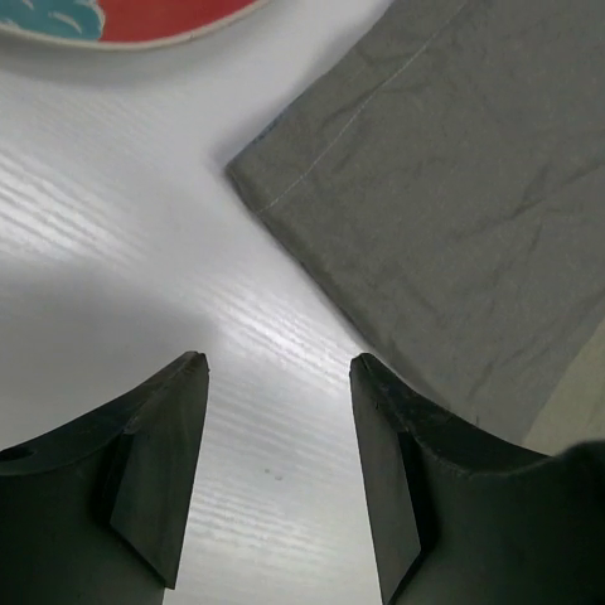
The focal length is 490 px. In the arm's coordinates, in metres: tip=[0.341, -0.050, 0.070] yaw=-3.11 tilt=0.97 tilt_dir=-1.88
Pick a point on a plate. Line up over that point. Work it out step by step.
Plate: at (91, 24)
Where the gripper would land: (223, 349)
Offset right in the image ≈ -0.051 m
Offset up in the image ≈ 0.108 m
Image right, in the arm's axes = (cos(yaw), sin(yaw)) = (cos(-3.11), sin(-3.11)) = (-1.000, -0.032)
Image up, in the arm's axes = (-sin(yaw), cos(yaw)) = (0.032, -1.000)
Move = offset right · image right + offset up · image up = -0.051 · (-1.000, -0.032) + 0.108 · (0.032, -1.000) = (0.054, -0.106) m
Target = tip + move = (0.341, -0.050) + (0.054, -0.106) = (0.395, -0.156) m
Distance to move = √(0.054² + (-0.106)²) = 0.119 m
Lined up before the move (within 0.02 m)? 0.119 ≥ 0.02, so no
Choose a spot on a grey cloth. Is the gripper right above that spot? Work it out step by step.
Grey cloth: at (469, 182)
Where the gripper would land: (223, 349)
Offset right in the image ≈ 0.127 m
Offset up in the image ≈ 0.080 m
Image right, in the arm's axes = (cos(yaw), sin(yaw)) = (cos(-3.11), sin(-3.11)) = (-1.000, -0.032)
Image up, in the arm's axes = (-sin(yaw), cos(yaw)) = (0.032, -1.000)
Move = offset right · image right + offset up · image up = 0.127 · (-1.000, -0.032) + 0.080 · (0.032, -1.000) = (-0.124, -0.084) m
Target = tip + move = (0.341, -0.050) + (-0.124, -0.084) = (0.217, -0.134) m
Distance to move = √((-0.124)² + (-0.084)²) = 0.150 m
Lined up (within 0.02 m)? 0.150 ≥ 0.02, so no
